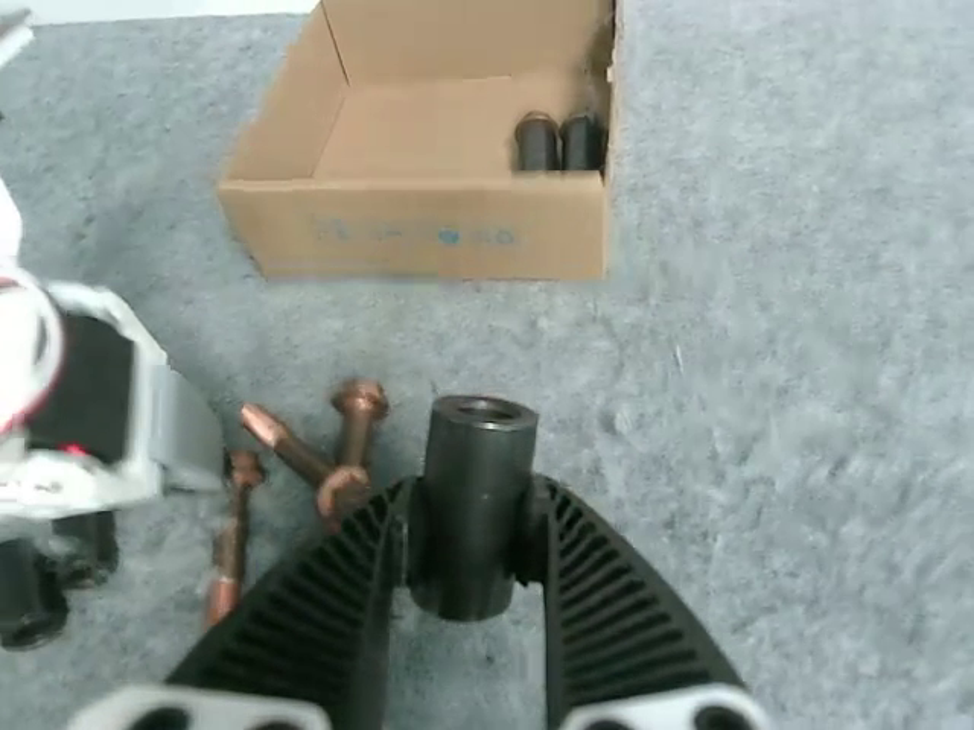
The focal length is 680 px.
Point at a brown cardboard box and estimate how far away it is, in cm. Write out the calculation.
Pixel: (425, 230)
Endpoints: (241, 137), (606, 140)
Apparent size = √((606 - 241)² + (140 - 137)²) = 365 px
Real size ≈ 15.4 cm
Distance = focal length · real size / apparent size = 680 · 15.4 / 365 = 28.7 cm
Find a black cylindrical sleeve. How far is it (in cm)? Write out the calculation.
Pixel: (474, 485)
Endpoints: (418, 498), (527, 519)
Apparent size = √((527 - 418)² + (519 - 498)²) = 111 px
Real size ≈ 2.0 cm
Distance = focal length · real size / apparent size = 680 · 2.0 / 111 = 12.3 cm
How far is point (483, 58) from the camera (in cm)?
36.1
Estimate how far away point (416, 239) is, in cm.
27.0
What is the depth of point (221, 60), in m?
0.424
